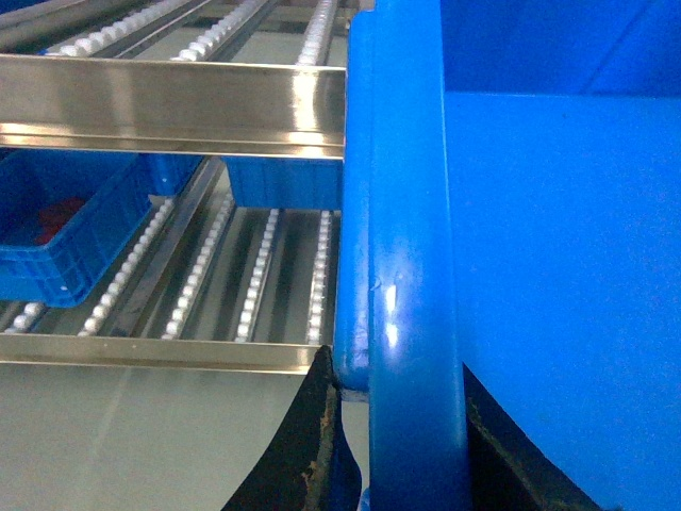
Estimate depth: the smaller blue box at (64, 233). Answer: 83.8 centimeters.
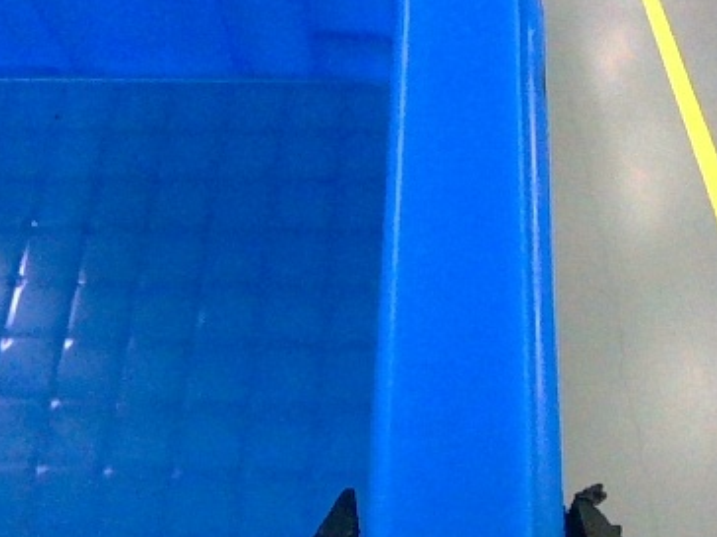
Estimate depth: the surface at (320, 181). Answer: 27.0 centimeters.
